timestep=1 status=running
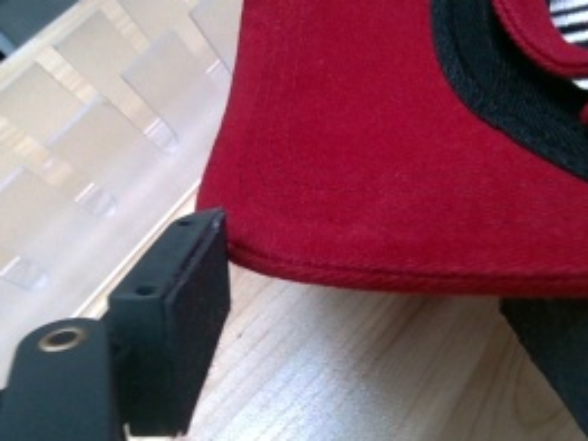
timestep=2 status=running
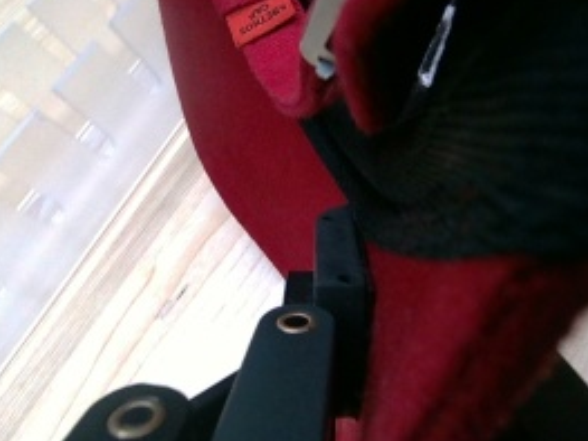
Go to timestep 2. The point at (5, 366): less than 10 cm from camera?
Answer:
no
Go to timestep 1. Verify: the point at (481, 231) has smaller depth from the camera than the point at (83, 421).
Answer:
no
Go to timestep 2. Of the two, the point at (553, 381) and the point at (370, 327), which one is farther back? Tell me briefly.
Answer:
The point at (370, 327), by depth.
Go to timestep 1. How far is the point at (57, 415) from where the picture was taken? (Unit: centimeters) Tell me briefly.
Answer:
Approximately 5.5 cm.
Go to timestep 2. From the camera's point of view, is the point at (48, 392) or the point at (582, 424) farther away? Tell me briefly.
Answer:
Farther: the point at (48, 392)
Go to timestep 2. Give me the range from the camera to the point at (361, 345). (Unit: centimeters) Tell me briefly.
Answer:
Close to 8.3 cm.
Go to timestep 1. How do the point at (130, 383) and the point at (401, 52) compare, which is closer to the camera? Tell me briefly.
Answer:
The point at (130, 383) is in front.
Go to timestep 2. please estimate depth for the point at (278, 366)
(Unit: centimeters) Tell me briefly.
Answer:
About 6.4 cm.
